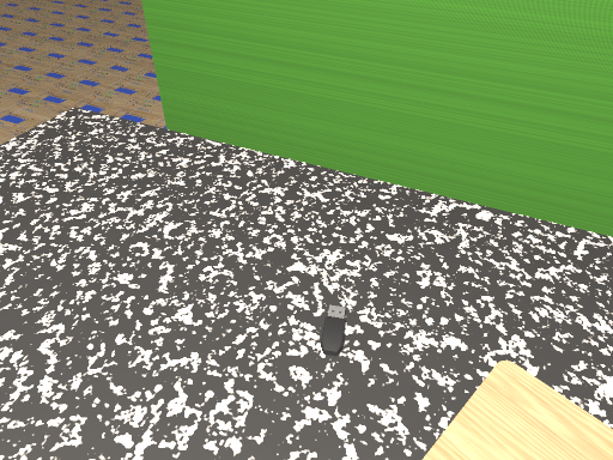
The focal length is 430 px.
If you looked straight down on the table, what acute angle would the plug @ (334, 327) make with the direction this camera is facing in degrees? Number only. 9
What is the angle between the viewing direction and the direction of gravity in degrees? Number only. 50
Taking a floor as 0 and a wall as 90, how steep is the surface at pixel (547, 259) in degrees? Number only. 0
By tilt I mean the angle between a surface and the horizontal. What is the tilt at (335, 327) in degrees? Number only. 1
